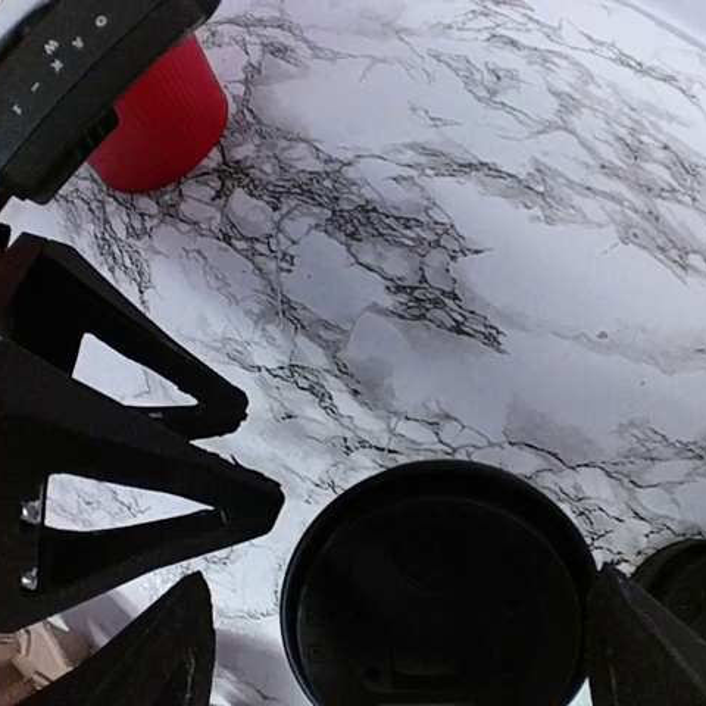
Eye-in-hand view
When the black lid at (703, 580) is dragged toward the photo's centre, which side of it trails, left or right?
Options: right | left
right

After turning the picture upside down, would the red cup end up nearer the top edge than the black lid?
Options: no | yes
no

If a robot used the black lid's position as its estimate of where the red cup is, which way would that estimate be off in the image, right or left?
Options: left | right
right

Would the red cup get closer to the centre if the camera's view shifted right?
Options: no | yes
no

